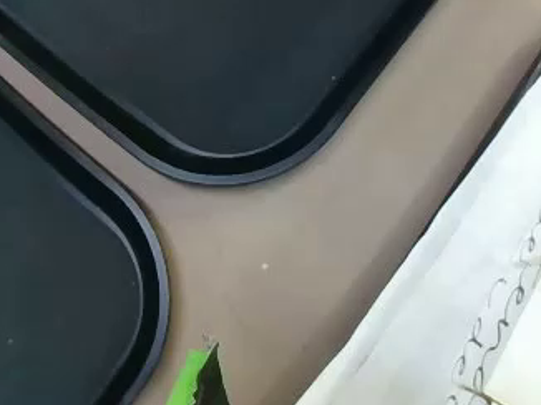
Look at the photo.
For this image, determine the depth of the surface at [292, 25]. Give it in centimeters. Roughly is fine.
~27 cm
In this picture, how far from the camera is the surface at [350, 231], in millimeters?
~252 mm
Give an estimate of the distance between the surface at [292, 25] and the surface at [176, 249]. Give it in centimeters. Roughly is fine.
~11 cm
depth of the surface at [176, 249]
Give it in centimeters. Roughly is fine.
~25 cm
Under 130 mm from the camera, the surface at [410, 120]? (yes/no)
no
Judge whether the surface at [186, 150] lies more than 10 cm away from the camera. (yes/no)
yes
